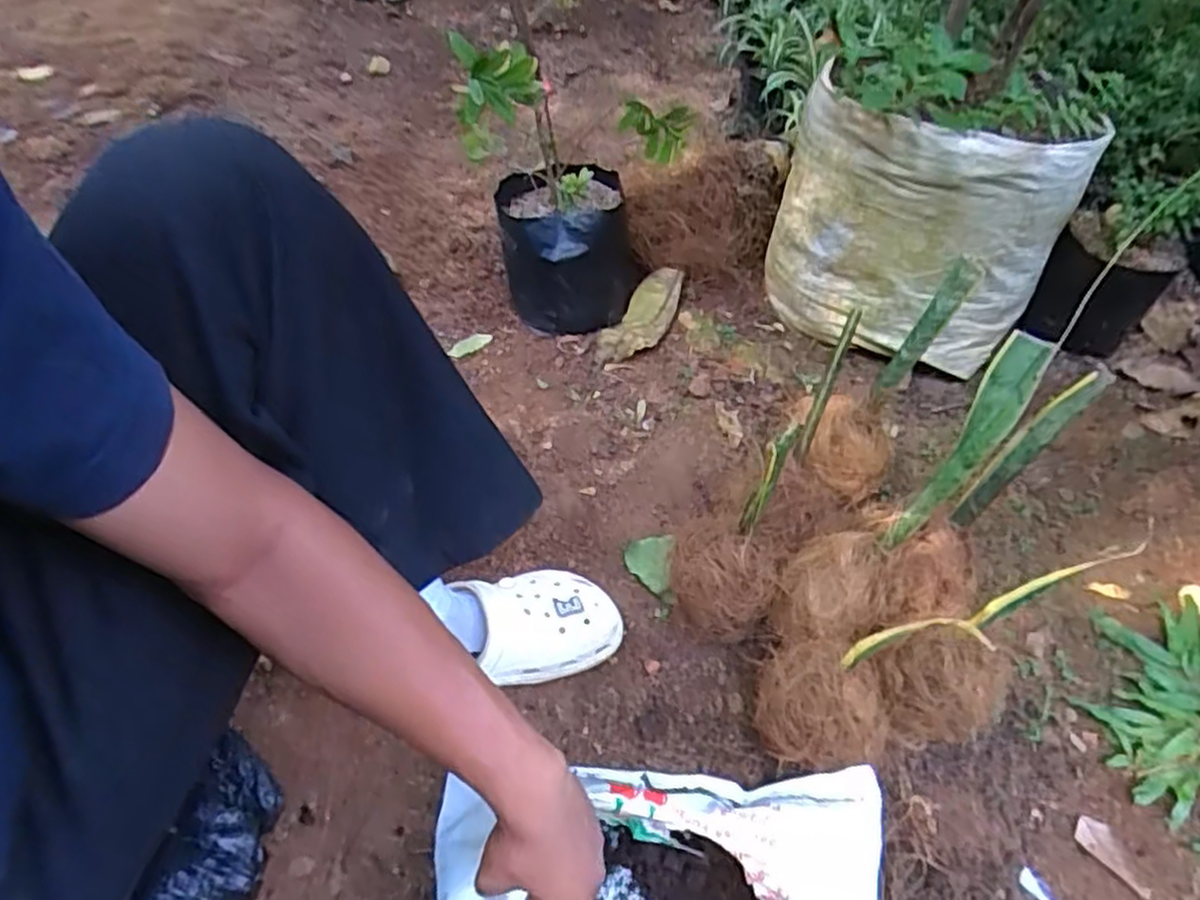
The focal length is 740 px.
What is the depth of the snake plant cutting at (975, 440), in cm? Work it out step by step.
Edges: (1028, 334), (899, 544)
Physical size ≈ 20.3 cm
Size in pixels = √((1028 - 899)² + (544 - 334)²) = 246 px
Distance from the camera = focal length × physical size / size in pixels = 740 × 20.3 / 246 = 61.1 cm
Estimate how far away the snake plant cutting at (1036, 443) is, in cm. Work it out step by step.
Edges: (1101, 370), (952, 521)
Physical size ≈ 17.6 cm
Size in pixels = √((1101 - 952)² + (521 - 370)²) = 212 px
Distance from the camera = focal length × physical size / size in pixels = 740 × 17.6 / 212 = 61.4 cm
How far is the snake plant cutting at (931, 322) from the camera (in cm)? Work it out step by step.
Edges: (972, 262), (875, 404)
Physical size ≈ 16.0 cm
Size in pixels = √((972 - 875)² + (404 - 262)²) = 172 px
Distance from the camera = focal length × physical size / size in pixels = 740 × 16.0 / 172 = 68.8 cm
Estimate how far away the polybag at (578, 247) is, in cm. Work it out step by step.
Edges: (569, 164), (569, 335)
Physical size ≈ 21.8 cm
Size in pixels = 335 - 164 = 171 px
Distance from the camera = focal length × physical size / size in pixels = 740 × 21.8 / 171 = 94.3 cm
